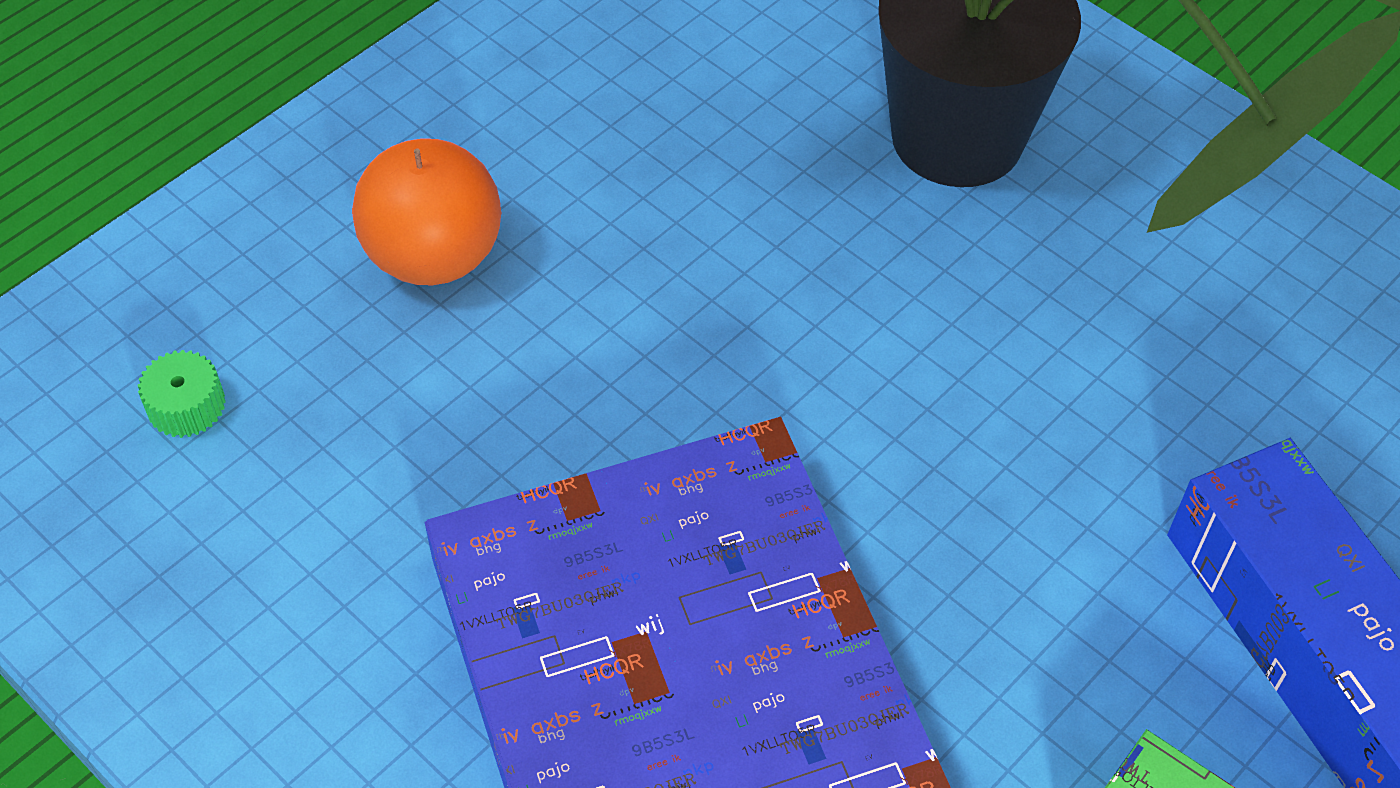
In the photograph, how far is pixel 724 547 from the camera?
0.74 metres

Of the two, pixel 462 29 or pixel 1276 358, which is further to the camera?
pixel 462 29

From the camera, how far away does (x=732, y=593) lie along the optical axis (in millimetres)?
733

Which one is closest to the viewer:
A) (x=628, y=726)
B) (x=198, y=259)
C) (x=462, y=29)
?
(x=628, y=726)

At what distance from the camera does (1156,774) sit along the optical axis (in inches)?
27.05

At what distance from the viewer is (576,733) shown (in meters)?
0.70

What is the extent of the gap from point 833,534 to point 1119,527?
128 mm

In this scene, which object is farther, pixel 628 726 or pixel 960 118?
pixel 960 118

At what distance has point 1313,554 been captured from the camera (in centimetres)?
73.1

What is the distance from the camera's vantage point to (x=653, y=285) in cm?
85.9

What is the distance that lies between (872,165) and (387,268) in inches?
9.30

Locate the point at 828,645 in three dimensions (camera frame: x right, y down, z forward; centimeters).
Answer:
(4.9, 9.6, 72.1)

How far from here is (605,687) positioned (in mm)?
710

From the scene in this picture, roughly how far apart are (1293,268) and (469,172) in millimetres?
377

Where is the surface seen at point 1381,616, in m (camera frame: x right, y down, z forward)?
(0.257, 0.084, 0.715)

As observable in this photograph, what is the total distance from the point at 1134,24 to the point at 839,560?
1.42m

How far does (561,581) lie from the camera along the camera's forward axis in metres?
0.73

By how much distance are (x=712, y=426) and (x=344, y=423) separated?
15.8cm

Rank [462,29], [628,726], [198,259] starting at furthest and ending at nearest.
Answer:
[462,29] > [198,259] > [628,726]

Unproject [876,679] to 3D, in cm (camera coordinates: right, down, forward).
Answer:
(6.6, 10.7, 71.3)

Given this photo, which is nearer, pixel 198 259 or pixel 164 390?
pixel 164 390

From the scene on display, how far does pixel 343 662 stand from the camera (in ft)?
2.46
